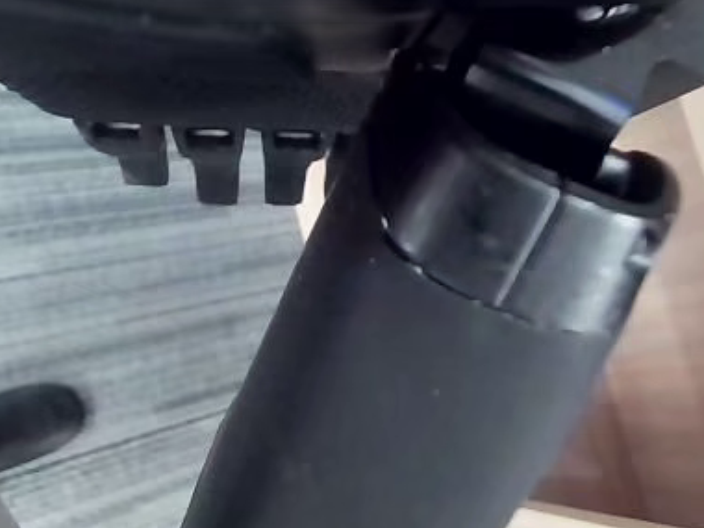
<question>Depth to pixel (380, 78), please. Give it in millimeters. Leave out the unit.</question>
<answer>65</answer>
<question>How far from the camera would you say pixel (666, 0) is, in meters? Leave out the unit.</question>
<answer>0.052</answer>
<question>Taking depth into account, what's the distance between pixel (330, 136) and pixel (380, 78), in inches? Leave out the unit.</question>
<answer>1.5</answer>
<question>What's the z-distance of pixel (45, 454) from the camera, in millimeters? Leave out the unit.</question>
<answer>506</answer>
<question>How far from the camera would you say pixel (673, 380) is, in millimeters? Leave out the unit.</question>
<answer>494</answer>
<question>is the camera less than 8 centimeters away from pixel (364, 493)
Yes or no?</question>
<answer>yes</answer>
